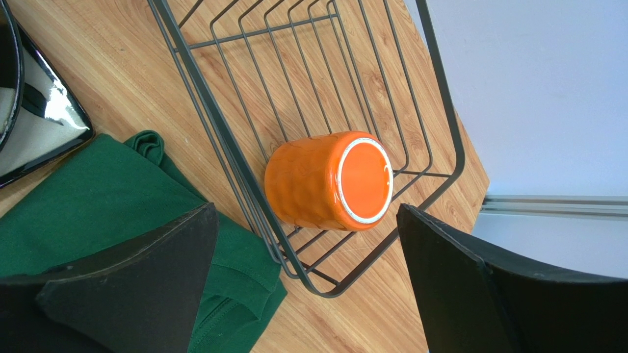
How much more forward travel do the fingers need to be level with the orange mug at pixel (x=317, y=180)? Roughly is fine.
3 inches

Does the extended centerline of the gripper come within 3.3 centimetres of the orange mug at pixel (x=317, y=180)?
No

